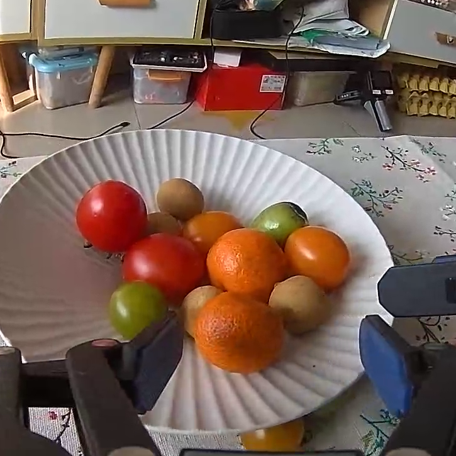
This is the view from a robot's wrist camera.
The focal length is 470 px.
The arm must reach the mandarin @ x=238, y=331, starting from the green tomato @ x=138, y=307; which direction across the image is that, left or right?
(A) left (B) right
(B) right
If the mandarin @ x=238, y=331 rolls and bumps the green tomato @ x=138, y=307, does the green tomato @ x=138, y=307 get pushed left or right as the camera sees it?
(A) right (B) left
(B) left
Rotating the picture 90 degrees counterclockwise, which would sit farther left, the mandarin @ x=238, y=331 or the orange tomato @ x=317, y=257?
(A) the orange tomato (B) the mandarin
(A) the orange tomato
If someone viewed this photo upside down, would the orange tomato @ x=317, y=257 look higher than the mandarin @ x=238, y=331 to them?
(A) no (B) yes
(A) no
